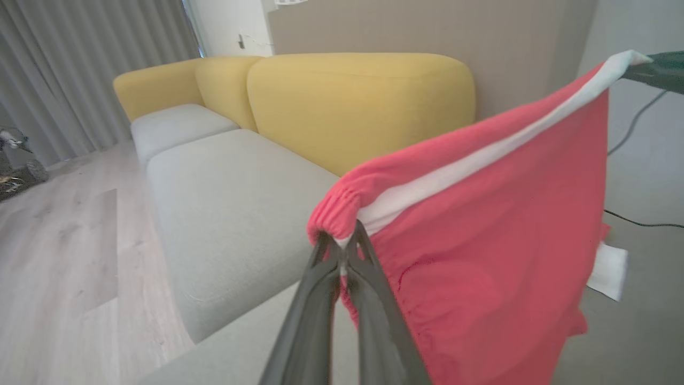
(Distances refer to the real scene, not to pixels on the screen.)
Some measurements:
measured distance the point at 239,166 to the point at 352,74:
21.2 in
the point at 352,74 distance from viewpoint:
29.9 in
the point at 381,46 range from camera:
38.5 in
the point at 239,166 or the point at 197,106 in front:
The point at 239,166
